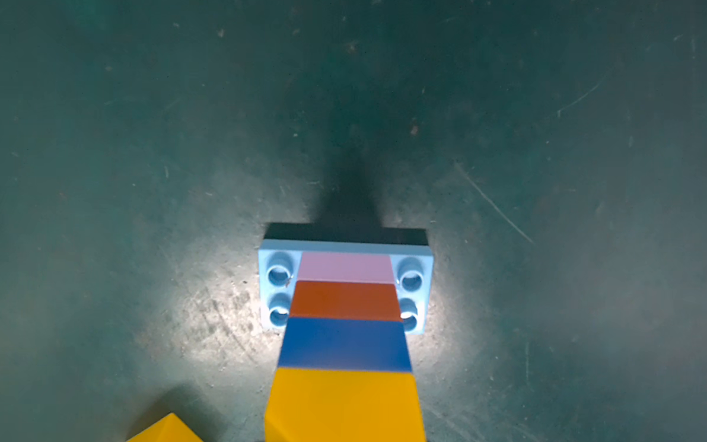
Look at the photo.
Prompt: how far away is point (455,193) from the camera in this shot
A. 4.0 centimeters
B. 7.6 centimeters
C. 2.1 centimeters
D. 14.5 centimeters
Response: D

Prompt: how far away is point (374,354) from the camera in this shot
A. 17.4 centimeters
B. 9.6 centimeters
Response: B

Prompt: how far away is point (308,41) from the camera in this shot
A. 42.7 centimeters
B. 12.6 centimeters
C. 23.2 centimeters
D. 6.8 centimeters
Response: B

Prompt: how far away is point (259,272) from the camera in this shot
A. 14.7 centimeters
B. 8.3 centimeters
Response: A

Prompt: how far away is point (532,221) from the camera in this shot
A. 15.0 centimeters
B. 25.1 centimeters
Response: A

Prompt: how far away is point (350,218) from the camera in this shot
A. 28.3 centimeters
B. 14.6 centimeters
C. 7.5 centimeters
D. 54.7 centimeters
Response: B

